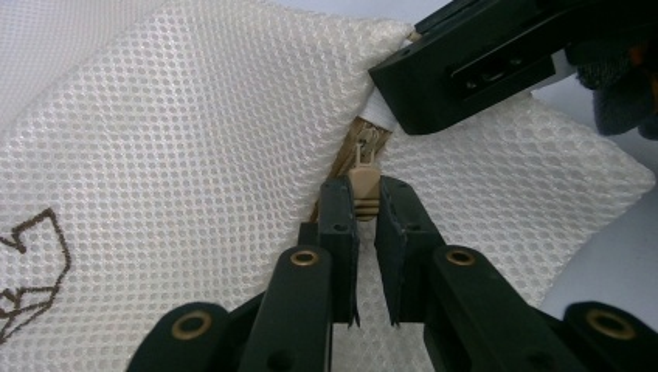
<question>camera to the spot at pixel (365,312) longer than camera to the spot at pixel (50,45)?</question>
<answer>no</answer>
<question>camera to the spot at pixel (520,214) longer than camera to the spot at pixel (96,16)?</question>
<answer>no</answer>
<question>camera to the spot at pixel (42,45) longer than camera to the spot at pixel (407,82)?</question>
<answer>yes</answer>
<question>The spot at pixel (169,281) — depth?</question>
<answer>approx. 12.2 cm</answer>
